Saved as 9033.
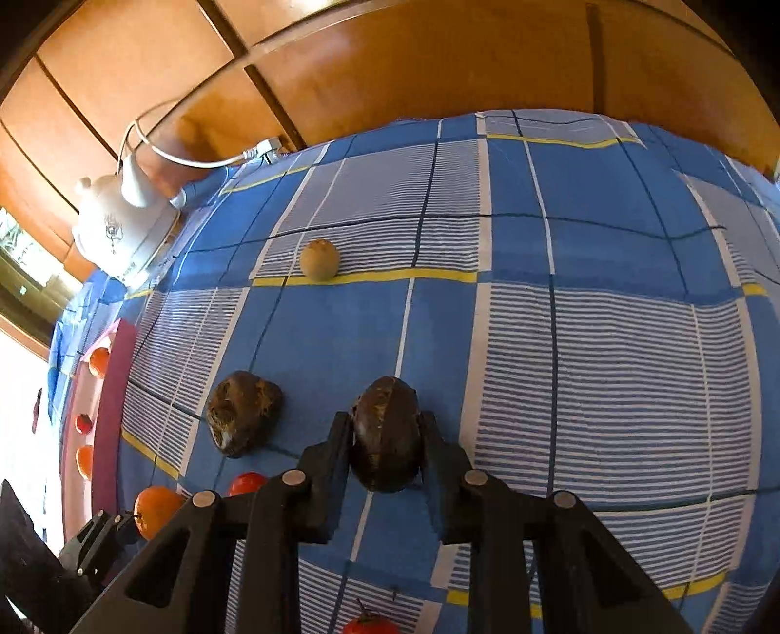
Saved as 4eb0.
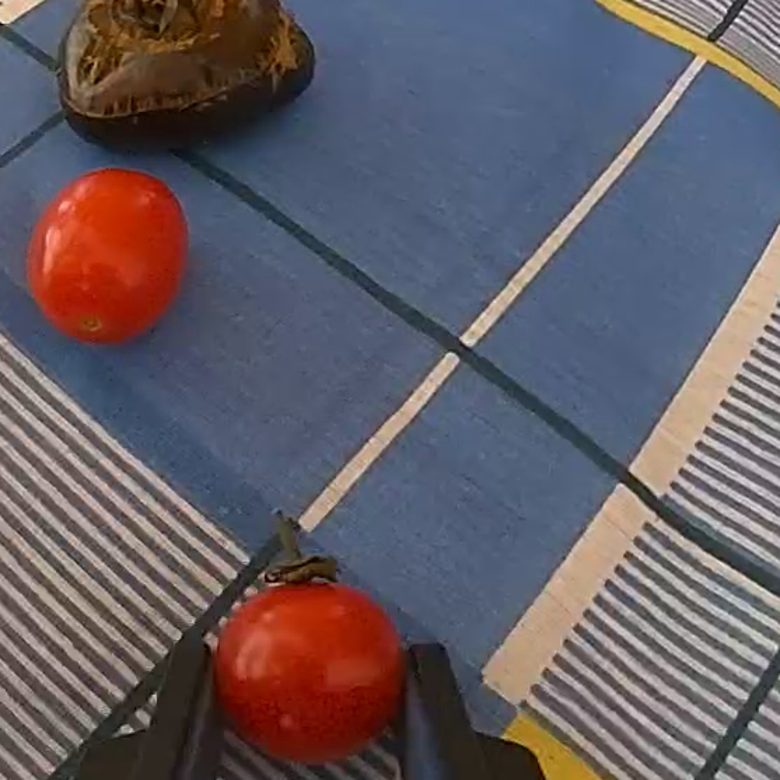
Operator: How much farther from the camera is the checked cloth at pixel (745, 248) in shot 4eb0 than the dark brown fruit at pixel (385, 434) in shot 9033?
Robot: 64 millimetres.
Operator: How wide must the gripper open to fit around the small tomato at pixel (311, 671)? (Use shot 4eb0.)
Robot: About 26 millimetres.
